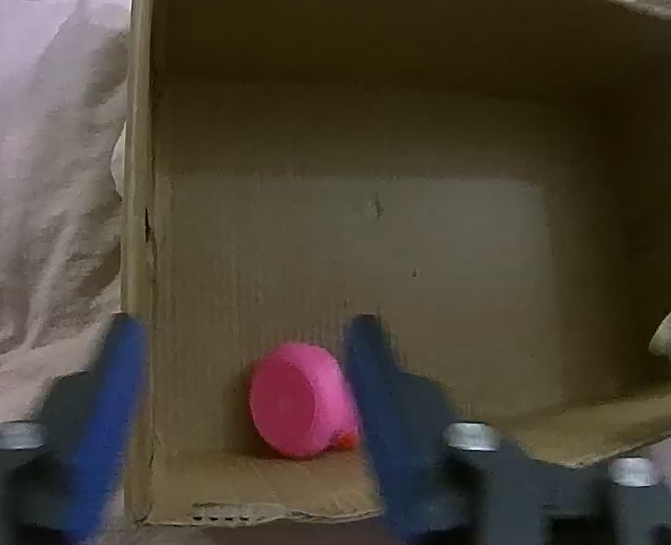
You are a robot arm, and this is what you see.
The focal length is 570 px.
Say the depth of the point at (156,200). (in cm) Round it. approx. 24 cm
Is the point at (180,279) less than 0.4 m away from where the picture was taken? yes
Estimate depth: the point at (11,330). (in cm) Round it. approx. 23 cm
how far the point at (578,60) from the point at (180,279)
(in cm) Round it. approx. 23 cm
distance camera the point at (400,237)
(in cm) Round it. approx. 27 cm
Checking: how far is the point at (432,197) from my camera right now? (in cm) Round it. approx. 28 cm
